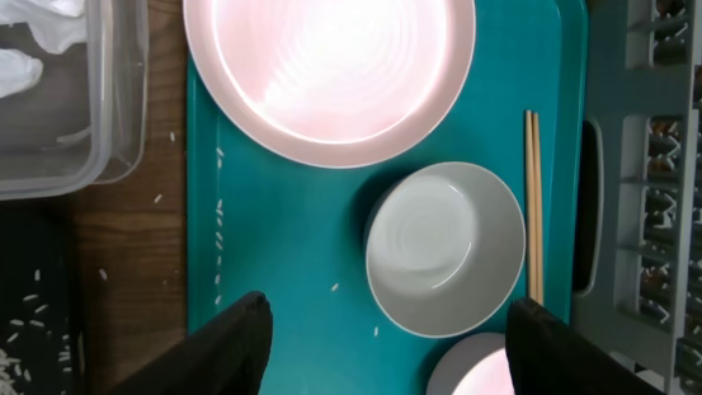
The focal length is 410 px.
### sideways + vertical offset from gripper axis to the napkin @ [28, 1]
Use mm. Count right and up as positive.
[-181, +57]

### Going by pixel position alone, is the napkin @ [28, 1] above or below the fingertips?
above

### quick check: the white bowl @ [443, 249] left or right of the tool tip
right

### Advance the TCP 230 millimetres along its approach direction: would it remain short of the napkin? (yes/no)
no

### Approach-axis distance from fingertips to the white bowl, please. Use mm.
191

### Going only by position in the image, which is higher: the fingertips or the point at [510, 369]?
the fingertips

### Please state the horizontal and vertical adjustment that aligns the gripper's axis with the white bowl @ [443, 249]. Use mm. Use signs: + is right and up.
[+41, -127]

